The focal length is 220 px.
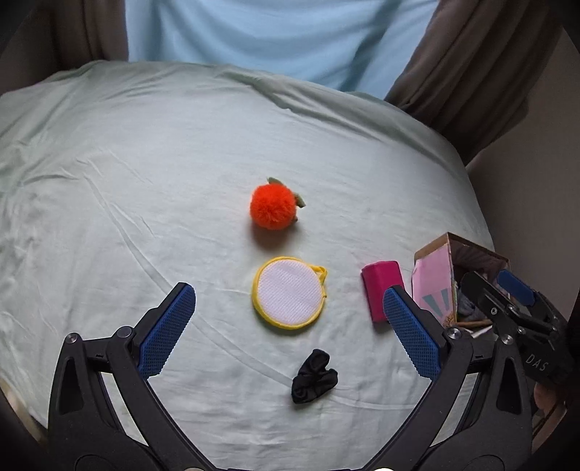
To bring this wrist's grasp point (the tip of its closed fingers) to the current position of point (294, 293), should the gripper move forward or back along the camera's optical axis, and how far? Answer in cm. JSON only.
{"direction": "forward", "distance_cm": 20.8}

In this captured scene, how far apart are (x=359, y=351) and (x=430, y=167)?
613 millimetres

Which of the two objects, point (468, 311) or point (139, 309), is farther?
point (468, 311)

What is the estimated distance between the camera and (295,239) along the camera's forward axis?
41.1 cm

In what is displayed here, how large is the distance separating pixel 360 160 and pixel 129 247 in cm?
56.9

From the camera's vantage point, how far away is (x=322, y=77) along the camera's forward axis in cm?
75.5

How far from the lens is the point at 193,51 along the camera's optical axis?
62.3cm

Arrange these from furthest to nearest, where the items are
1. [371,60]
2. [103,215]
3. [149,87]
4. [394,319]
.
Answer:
[371,60] > [149,87] > [103,215] > [394,319]

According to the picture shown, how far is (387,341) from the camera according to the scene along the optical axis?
1.185 ft

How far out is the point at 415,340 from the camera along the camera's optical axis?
75 millimetres

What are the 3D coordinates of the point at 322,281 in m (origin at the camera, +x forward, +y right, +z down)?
(0.363, 0.058, 0.090)

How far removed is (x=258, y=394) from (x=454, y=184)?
84.2cm

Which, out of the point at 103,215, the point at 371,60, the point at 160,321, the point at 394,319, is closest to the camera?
the point at 160,321

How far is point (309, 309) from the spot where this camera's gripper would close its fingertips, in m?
0.223

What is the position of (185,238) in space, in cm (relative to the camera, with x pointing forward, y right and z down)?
(34.7, -17.4, 1.8)

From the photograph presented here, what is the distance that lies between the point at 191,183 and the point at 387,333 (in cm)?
48.5

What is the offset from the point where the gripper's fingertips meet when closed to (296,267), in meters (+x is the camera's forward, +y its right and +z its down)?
(0.226, 0.014, 0.030)

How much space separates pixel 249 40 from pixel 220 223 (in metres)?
0.745

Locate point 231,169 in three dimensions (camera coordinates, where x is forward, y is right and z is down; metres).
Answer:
(0.448, -0.118, -0.123)

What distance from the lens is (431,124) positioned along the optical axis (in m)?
0.712

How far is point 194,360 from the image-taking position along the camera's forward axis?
260 millimetres

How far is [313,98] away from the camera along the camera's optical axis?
0.581 meters

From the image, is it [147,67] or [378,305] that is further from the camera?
[147,67]

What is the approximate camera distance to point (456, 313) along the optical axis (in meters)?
0.273

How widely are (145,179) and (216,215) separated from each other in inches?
6.81

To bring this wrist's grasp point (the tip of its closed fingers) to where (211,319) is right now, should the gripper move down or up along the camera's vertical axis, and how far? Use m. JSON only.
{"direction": "down", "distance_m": 0.103}

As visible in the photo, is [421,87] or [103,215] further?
[421,87]
